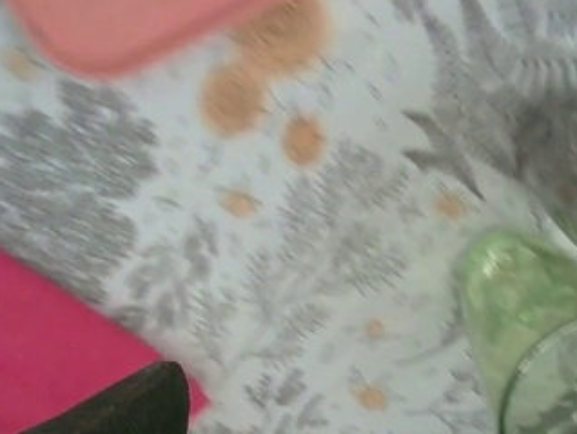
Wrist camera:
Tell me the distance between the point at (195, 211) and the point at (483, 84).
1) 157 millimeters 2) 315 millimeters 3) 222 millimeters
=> 1
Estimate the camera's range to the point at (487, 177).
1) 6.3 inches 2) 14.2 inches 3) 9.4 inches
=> 2
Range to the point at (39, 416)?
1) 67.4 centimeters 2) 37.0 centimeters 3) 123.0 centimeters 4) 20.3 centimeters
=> 2
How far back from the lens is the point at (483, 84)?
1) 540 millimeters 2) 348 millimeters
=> 2
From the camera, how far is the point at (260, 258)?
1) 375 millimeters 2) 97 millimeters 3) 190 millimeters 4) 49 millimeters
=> 1
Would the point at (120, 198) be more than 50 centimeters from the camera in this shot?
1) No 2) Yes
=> 1
